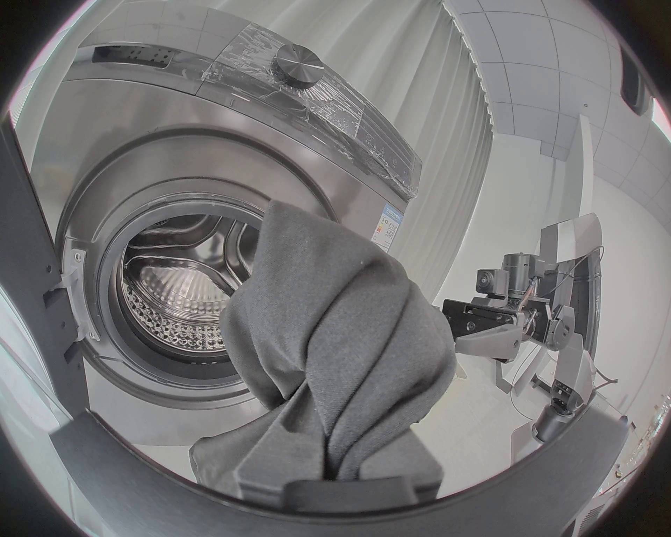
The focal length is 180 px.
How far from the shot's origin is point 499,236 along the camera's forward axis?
1765mm

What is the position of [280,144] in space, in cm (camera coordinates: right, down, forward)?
(-6.0, -13.8, 17.3)

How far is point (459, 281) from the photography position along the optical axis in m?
2.118

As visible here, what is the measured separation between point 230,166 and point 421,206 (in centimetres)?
127.1

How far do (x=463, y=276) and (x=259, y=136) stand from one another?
8.617 feet

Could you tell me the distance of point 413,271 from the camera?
150.8cm

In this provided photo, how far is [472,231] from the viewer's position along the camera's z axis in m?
2.019

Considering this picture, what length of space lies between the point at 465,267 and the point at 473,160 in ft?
4.302

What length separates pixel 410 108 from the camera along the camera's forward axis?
2.345 feet

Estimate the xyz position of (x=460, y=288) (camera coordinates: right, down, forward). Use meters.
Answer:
(1.659, 0.259, 2.096)

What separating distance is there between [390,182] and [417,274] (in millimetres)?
1479

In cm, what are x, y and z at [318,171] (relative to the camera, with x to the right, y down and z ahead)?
(-2.1, -12.3, 21.1)

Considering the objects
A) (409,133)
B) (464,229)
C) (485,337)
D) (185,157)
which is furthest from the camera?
(464,229)

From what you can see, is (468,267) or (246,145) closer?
(246,145)

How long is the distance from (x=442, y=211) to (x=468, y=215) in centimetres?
86.6

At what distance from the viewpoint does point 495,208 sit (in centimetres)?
178.2

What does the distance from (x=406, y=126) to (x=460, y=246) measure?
6.316 feet

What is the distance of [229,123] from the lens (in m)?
0.135

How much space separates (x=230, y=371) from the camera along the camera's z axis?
0.947ft

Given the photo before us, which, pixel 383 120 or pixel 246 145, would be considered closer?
pixel 246 145

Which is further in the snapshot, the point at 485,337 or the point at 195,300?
the point at 195,300

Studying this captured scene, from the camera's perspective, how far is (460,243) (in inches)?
81.62

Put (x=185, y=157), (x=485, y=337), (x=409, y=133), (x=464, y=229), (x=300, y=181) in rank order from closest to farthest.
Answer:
(x=485, y=337), (x=185, y=157), (x=300, y=181), (x=409, y=133), (x=464, y=229)
